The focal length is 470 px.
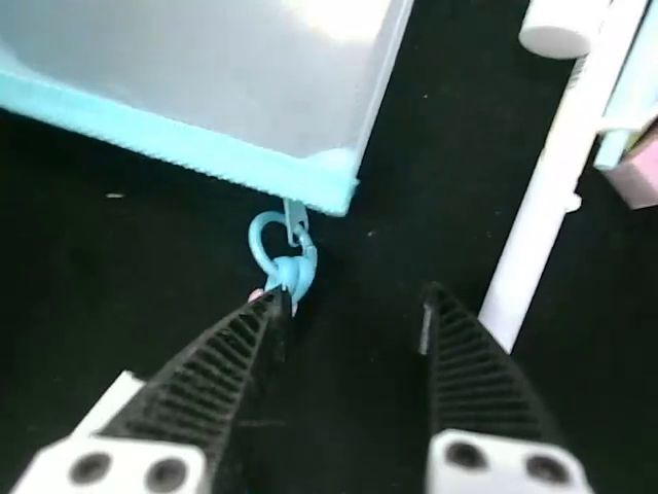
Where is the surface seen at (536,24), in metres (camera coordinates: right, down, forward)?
(0.060, -0.061, 0.132)

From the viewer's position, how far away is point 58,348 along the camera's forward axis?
150 millimetres

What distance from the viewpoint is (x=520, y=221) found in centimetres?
14.2

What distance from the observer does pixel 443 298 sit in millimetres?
121

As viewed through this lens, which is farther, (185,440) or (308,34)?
(308,34)

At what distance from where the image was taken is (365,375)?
151mm

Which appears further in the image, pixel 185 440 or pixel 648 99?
pixel 648 99

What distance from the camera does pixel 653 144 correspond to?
13.0cm

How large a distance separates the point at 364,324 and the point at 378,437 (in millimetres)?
37

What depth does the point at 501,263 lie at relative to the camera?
14.3 cm

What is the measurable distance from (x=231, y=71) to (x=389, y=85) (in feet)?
0.162

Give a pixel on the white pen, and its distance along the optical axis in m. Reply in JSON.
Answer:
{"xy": [545, 206], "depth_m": 0.137}

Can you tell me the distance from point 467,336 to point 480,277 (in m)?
0.047

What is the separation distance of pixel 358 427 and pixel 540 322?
0.068 metres

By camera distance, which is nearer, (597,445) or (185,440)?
(185,440)

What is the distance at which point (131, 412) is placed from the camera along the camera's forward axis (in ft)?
0.283

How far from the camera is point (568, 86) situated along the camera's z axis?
0.142 m

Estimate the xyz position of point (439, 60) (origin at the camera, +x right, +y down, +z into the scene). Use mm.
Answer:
(36, -57, 146)
